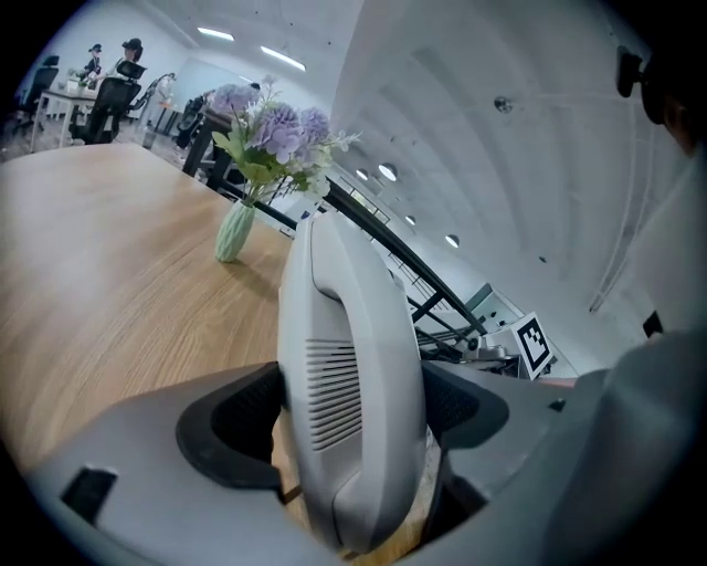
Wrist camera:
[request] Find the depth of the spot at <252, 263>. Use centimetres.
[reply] The camera is 35.7 centimetres from the spot at <252, 263>.
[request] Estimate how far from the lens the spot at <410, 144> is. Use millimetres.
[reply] Close to 3219 millimetres.
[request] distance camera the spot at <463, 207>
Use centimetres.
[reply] Somewhere near 405.0 centimetres.
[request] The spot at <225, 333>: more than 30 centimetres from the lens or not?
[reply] no
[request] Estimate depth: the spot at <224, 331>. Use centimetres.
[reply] Maybe 20.2 centimetres.
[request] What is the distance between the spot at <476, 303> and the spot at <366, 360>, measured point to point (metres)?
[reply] Estimated: 6.717 metres.
